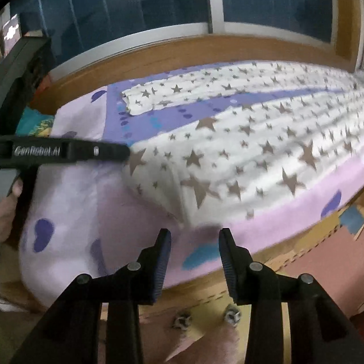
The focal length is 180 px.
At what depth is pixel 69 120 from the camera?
12.15 inches

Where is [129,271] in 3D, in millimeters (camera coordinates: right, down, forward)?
(-26, 42, 74)

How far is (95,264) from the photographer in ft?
0.43

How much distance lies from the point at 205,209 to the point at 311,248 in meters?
0.98

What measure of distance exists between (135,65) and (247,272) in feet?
1.58

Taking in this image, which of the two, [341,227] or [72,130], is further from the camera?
[341,227]

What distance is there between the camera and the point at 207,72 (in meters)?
0.35

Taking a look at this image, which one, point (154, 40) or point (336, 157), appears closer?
point (336, 157)

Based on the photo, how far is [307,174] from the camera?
0.15 m

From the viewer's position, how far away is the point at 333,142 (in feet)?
0.55

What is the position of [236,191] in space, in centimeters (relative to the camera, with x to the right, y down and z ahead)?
(4.7, 0.8, 14.7)

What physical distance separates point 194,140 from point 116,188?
0.330ft

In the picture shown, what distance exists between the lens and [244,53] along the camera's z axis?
393mm

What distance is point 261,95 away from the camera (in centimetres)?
26.5

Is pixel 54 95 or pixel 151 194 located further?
pixel 54 95

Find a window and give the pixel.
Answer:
(275, 13)

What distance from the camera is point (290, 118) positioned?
0.21 meters

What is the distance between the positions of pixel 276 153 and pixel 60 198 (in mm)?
258
